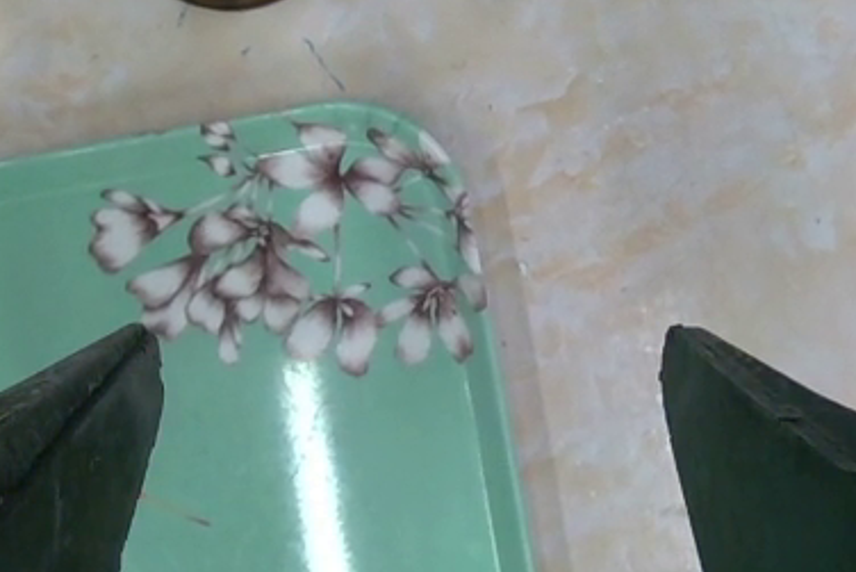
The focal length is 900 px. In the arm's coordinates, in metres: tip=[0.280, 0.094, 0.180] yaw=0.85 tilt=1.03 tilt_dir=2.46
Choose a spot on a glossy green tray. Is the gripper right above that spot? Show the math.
Glossy green tray: at (333, 538)
Spot straight below the gripper: (450, 365)
Gap right in the picture ≈ -0.040 m
Gap up in the picture ≈ -0.059 m
Picture right, in the arm's axes = (cos(yaw), sin(yaw)) = (cos(0.85), sin(0.85)) = (0.660, 0.751)
Picture up, in the arm's axes = (-sin(yaw), cos(yaw)) = (-0.751, 0.660)
Move = gap right × picture right + gap up × picture up = -0.040 × (0.660, 0.751) + (-0.059) × (-0.751, 0.660) = (0.018, -0.069) m
New position = tip + move = (0.280, 0.094) + (0.018, -0.069) = (0.298, 0.025) m
Length of the move = √(0.018² + (-0.069)²) = 0.071 m
Lined up (within 0.02 m)? 0.071 ≥ 0.02, so no
